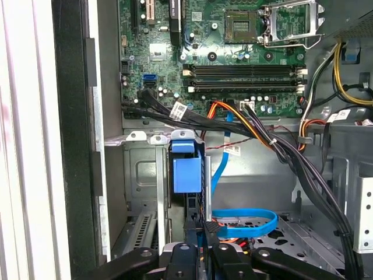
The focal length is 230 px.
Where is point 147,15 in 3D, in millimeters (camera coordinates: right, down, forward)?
(-47, -159, 285)

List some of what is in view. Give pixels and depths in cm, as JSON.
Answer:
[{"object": "motherboard", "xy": [233, 52], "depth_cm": 30.5}, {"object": "disk", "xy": [187, 171], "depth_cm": 17.5}]

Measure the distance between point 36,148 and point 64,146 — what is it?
0.715 feet

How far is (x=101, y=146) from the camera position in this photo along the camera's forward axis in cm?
16.2

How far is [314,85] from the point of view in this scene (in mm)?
310

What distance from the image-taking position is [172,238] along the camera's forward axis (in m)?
0.185

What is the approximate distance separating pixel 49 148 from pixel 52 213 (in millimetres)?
97

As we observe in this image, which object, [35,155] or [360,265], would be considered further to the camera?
[35,155]

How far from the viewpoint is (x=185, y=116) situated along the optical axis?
0.244 meters

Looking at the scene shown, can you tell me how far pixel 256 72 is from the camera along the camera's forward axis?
0.302 metres

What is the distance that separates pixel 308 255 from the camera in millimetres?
246

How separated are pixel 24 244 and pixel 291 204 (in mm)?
403

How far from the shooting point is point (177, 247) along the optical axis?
115mm

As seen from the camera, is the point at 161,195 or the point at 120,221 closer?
the point at 161,195

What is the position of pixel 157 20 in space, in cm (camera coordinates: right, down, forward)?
(-3.5, -16.0, 29.8)

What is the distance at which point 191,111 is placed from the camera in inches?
9.46

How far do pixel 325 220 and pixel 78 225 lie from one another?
27.8 cm

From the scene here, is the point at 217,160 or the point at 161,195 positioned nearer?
the point at 161,195
